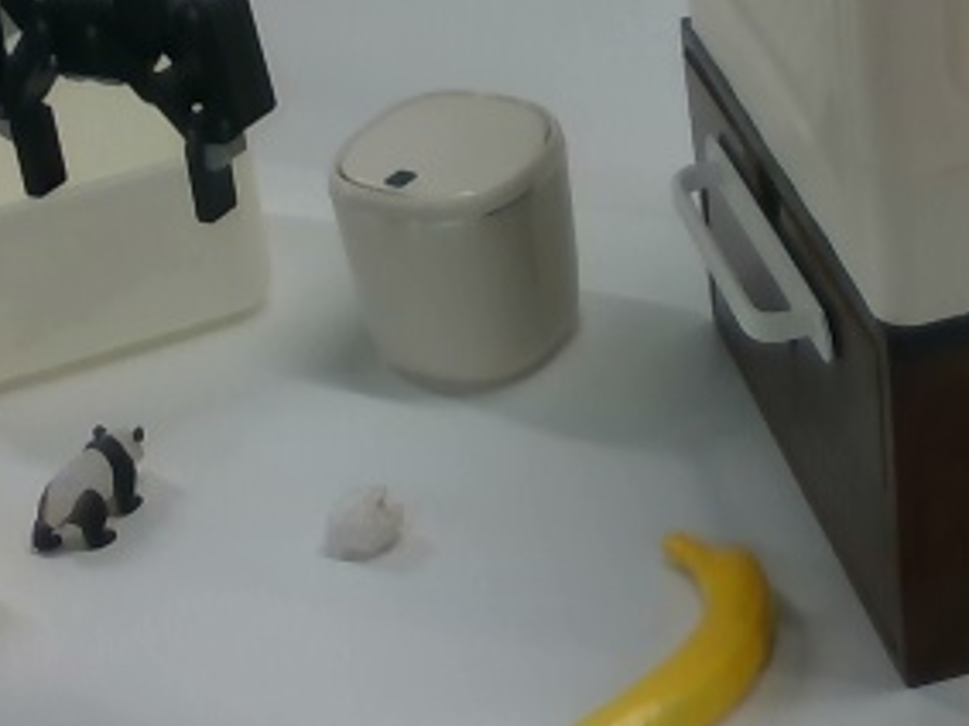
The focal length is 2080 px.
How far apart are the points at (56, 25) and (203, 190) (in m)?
0.090
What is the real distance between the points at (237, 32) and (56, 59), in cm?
8.6
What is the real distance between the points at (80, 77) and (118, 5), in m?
0.044
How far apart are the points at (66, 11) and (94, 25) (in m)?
0.022
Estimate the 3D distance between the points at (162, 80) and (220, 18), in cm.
4.0
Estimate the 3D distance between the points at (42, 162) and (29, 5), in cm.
8.2
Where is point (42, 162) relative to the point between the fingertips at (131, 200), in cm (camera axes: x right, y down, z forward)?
-4.1, -1.7, 1.0
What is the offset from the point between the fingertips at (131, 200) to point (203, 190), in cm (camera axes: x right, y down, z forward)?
3.8, -0.2, -3.7
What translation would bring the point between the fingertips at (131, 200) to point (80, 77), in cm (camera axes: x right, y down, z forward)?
-1.4, -5.0, -3.6
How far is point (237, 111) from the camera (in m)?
0.840
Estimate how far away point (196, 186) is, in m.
0.868
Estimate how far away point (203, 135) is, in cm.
85.2
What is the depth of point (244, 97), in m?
0.852
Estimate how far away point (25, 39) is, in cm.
86.2
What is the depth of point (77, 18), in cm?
85.3
